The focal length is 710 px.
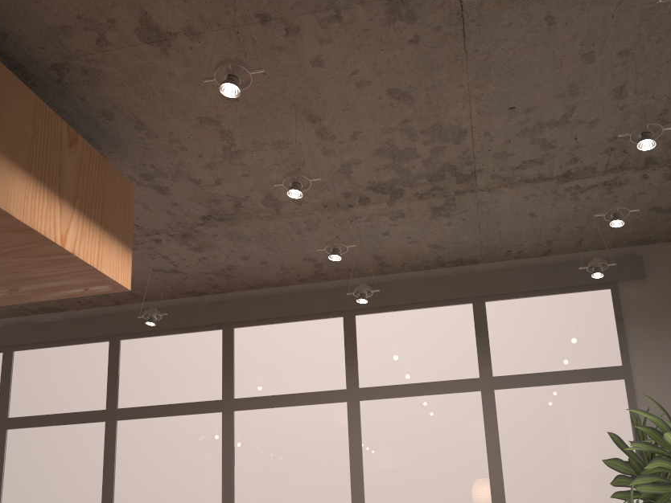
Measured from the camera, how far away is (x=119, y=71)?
323 cm

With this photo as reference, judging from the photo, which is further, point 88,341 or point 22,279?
point 88,341

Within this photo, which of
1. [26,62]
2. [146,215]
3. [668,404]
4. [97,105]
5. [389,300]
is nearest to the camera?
[26,62]

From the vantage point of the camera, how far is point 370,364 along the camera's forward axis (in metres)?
5.45

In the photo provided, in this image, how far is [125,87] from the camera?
3334 millimetres

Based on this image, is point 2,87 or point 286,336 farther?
point 286,336

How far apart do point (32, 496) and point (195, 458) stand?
144 centimetres

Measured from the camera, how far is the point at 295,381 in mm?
5534

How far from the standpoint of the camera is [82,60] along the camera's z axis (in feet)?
10.4

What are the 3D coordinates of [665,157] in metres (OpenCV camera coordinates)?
(1.88, -0.53, 4.10)

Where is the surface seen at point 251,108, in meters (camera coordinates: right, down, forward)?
(-0.40, -0.68, 3.52)

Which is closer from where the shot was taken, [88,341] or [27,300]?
[27,300]

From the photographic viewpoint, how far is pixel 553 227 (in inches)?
196

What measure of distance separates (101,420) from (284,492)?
66.6 inches

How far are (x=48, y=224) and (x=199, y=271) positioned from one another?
2.56 m

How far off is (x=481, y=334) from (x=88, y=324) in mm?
3315

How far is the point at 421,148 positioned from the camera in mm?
3918

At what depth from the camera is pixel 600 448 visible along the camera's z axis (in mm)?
4850

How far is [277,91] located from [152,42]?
1.97 feet

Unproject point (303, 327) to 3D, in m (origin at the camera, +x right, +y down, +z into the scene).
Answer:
(-0.26, 0.61, 5.69)

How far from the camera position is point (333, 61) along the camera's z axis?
3219mm

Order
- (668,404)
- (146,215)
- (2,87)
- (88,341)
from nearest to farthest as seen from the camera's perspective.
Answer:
(2,87) < (146,215) < (668,404) < (88,341)

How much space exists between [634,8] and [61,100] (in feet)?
8.28
